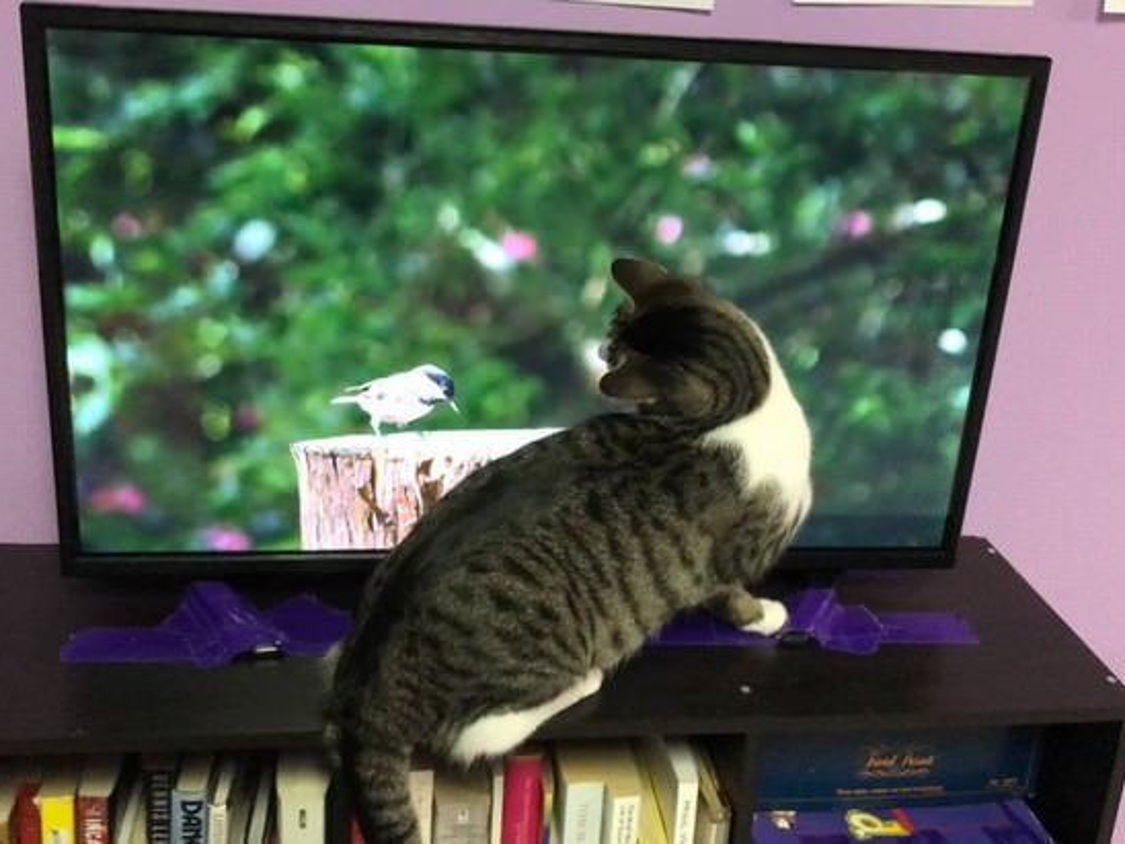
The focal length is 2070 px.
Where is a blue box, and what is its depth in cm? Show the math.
Location: (896, 766)
Opposite edges: (758, 775), (1037, 758)
Size in pixels = sqrt((1037 - 758)^2 + (775 - 758)^2) = 280 px
Actual size ≈ 25.5 cm
Distance from the camera = focal length * actual size / size in pixels = 2070 * 25.5 / 280 = 188.5 cm
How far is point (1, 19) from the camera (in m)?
1.79
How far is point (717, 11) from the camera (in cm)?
188.2
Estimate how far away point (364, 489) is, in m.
1.84
